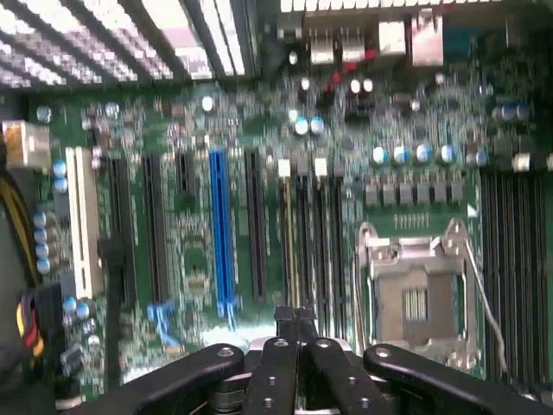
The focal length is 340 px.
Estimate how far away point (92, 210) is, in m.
0.203
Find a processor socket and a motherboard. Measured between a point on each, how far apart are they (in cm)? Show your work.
Processor socket: pixel (421, 281), depth: about 20.9 cm
Motherboard: pixel (210, 205), depth: about 21.0 cm
Offset in the image plane: about 13.8 cm
Depth offset = 21.0 - 20.9 = 0.1 cm
Distance = sqrt(offset in the image plane^2 + depth offset^2) = sqrt(13.8^2 + 0.1^2) = 13.8 cm
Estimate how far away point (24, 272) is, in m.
0.205
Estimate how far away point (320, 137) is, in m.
0.209
